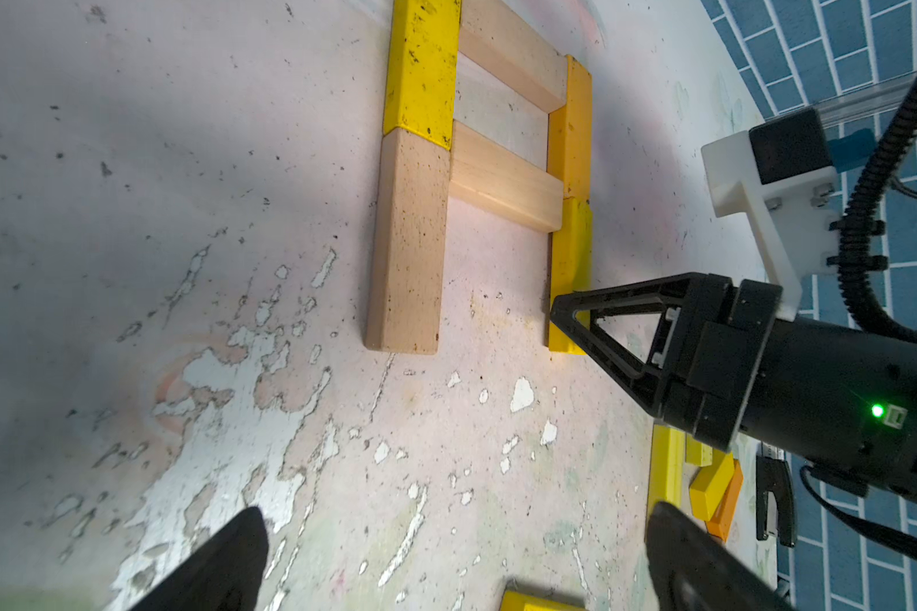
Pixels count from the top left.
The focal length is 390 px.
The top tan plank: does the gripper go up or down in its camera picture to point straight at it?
Shift up.
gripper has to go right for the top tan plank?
Yes.
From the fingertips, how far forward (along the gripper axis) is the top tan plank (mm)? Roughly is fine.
Still 186 mm.
